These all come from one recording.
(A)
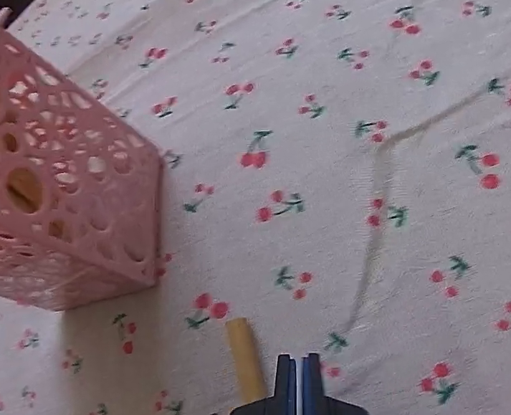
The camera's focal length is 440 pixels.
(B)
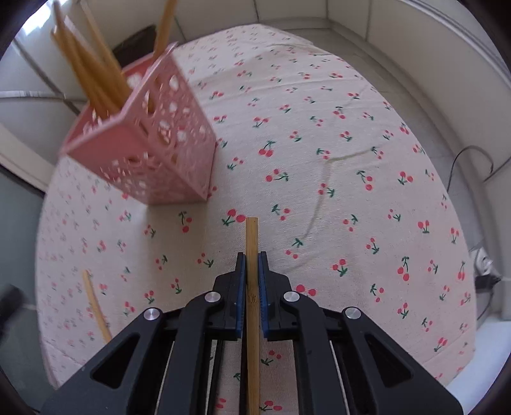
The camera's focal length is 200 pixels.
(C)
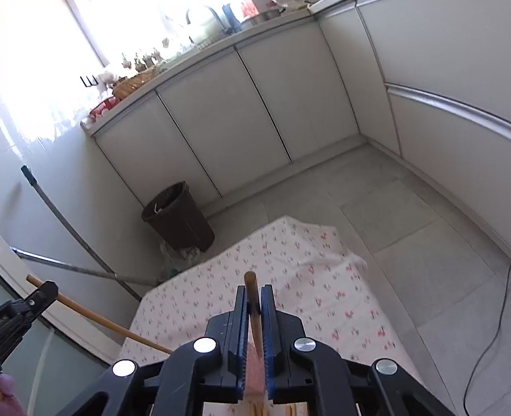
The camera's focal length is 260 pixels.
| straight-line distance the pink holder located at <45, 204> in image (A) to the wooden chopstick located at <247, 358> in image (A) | 83mm |
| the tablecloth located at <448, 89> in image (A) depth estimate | 148mm |
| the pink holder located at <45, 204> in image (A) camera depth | 129mm |
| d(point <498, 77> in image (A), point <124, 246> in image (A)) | 153mm |
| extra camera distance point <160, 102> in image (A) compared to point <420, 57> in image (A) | 57mm |
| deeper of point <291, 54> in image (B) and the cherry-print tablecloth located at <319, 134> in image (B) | point <291, 54> in image (B) |
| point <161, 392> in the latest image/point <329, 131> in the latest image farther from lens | point <329, 131> in the latest image |
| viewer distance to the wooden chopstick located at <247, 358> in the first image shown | 140mm |
